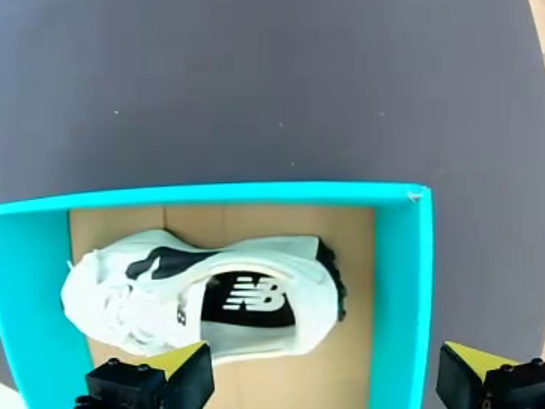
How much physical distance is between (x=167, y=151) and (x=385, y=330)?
277 mm

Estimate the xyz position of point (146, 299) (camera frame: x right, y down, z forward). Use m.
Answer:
(-0.100, 0.071, 0.226)

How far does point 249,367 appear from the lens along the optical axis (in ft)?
1.017

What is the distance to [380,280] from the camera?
0.279 m

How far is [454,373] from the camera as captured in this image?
3.16 inches

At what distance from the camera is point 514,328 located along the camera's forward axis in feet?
0.896

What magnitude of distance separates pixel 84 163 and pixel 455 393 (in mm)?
408

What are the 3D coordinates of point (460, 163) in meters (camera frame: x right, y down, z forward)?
(0.189, -0.046, 0.283)

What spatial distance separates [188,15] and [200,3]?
0.80 inches

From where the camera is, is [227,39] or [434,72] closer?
[434,72]

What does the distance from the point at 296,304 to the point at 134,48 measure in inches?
13.54

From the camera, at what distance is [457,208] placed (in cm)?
28.4

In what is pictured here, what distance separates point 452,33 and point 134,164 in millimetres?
384

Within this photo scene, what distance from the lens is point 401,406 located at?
174 mm

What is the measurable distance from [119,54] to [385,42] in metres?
0.313

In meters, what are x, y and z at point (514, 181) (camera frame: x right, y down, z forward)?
(0.261, -0.031, 0.273)

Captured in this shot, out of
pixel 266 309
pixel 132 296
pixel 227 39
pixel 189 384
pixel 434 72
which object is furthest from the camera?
pixel 227 39

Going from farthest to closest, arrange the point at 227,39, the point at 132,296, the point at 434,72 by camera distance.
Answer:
the point at 227,39, the point at 434,72, the point at 132,296

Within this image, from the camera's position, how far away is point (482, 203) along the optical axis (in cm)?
27.9

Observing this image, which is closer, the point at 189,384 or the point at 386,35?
the point at 189,384

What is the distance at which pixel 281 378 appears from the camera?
306 mm

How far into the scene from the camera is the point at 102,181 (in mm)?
336

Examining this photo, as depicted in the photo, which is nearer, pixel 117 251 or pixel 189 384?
pixel 189 384
